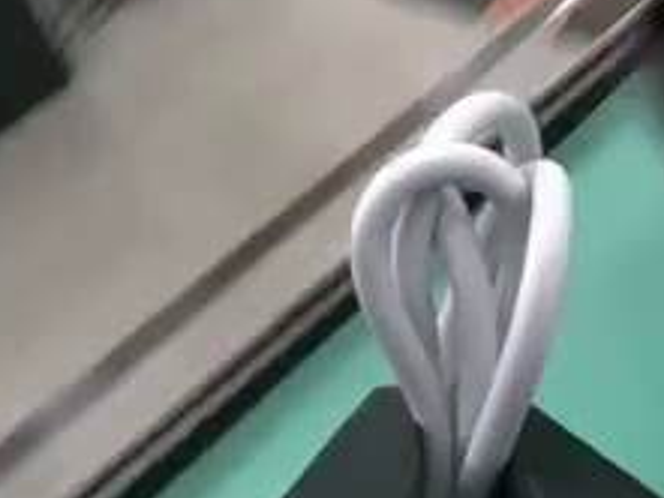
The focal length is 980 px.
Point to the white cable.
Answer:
(461, 283)

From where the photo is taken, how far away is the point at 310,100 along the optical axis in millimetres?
2133

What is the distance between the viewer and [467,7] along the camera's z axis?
2235mm

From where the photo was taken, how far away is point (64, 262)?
1.95 meters

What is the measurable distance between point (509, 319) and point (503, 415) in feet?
0.04

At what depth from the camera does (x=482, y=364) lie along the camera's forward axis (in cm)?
9.1

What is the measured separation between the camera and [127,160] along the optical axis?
2.19m

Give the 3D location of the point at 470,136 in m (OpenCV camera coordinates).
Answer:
(0.014, -0.011, 0.098)

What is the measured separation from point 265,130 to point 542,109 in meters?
1.65

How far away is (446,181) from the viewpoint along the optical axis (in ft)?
0.29

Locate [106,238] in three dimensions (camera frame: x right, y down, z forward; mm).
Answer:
(-451, -20, 1973)

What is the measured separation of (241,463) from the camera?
379mm

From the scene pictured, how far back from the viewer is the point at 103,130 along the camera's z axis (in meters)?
2.32

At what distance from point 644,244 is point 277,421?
0.542 ft
